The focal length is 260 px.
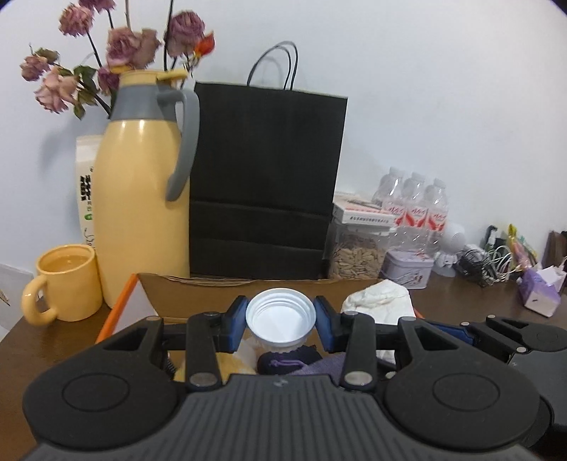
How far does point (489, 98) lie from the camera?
0.494 m

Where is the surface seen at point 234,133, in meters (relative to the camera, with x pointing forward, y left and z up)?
(0.397, 0.076, 0.165)

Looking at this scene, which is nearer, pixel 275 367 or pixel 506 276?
pixel 275 367

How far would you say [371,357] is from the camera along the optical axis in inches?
2.74

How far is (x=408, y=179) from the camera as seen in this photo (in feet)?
1.814

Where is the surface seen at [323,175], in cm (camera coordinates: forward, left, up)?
(41.8, -6.8, 10.0)

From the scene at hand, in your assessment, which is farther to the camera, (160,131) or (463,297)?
(463,297)

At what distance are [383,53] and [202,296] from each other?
597mm

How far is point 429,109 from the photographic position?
1.654 ft

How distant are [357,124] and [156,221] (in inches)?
17.25

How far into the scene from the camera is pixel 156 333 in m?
0.082

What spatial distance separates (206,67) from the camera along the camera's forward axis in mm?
437

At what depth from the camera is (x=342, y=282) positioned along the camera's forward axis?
346 mm

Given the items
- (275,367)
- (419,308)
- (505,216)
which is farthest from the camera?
(505,216)

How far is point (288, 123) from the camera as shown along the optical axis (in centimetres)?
39.4

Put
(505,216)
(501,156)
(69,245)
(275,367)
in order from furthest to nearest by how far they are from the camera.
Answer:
(505,216) > (501,156) > (69,245) > (275,367)

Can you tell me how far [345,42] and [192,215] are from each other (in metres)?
0.476

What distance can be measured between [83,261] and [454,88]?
2.811 feet

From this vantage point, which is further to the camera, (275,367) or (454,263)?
(454,263)

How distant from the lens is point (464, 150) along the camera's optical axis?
54.3 centimetres

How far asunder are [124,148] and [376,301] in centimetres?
30.1

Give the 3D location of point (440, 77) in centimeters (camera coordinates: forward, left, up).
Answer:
(47.6, -38.9, 39.0)

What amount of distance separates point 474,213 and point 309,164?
1.779 feet
